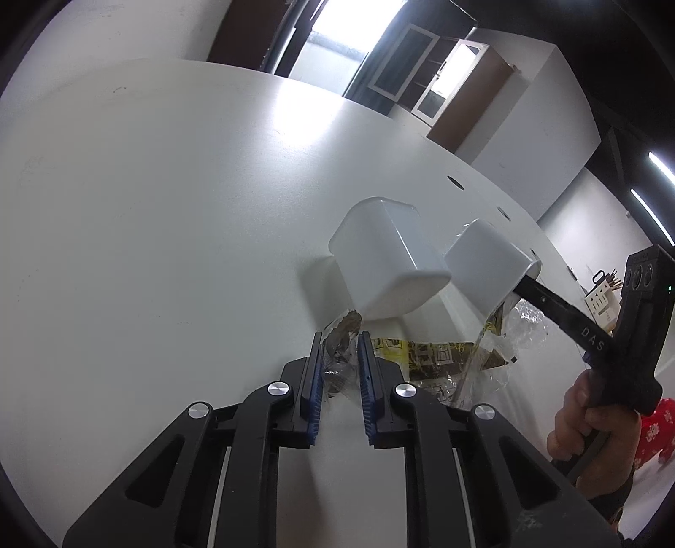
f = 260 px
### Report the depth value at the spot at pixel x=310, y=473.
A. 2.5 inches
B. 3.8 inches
B

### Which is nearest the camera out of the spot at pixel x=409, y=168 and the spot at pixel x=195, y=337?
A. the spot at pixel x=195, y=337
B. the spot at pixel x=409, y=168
A

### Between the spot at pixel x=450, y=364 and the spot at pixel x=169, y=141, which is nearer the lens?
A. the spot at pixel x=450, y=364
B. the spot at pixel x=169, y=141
A

